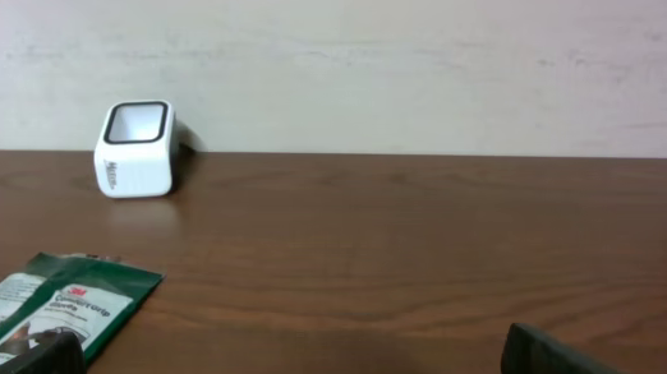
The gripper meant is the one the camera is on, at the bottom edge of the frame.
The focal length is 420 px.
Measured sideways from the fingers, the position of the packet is 17.0 cm left.
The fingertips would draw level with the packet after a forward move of 20.1 cm.
